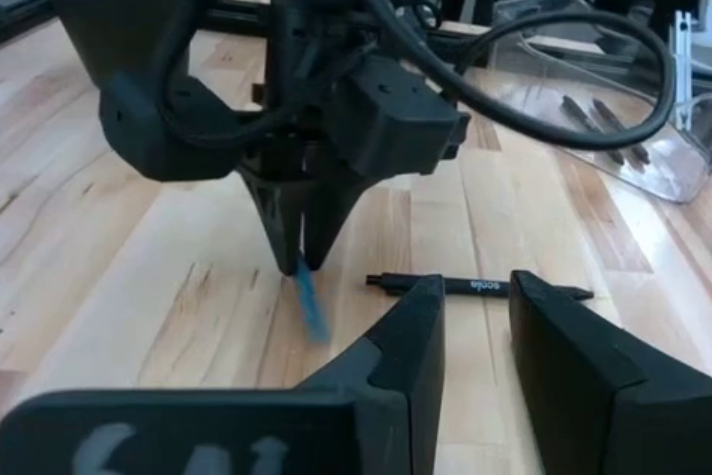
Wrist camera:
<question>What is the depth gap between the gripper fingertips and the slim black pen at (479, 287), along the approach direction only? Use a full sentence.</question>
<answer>In the gripper's forward direction, the gap from the tips to the slim black pen at (479, 287) measures 17.1 cm.</answer>
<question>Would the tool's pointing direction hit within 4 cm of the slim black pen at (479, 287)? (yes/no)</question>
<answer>No.</answer>
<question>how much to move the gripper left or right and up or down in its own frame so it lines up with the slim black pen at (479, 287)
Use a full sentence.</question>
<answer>Aligning the claw with the slim black pen at (479, 287) in gripper coordinates takes 2.0 cm right and 9.4 cm down.</answer>
